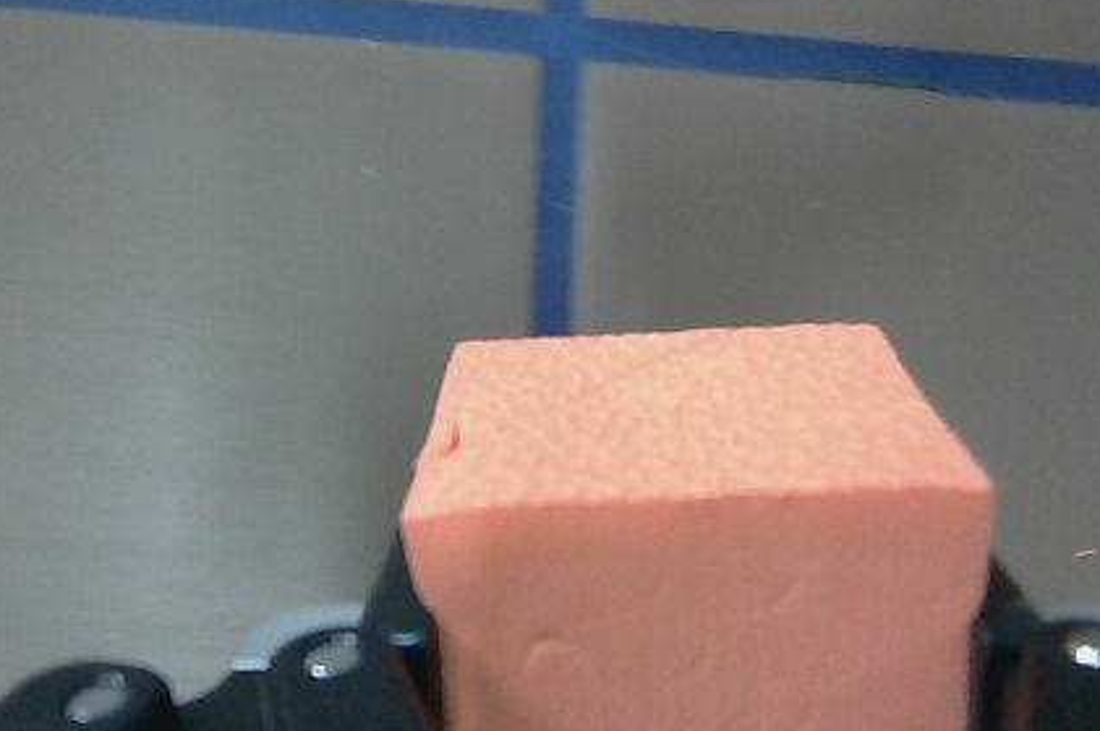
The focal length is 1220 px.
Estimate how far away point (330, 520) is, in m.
0.289
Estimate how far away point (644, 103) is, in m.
0.280
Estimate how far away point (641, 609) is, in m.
0.124
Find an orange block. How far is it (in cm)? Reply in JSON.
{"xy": [701, 546], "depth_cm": 12.3}
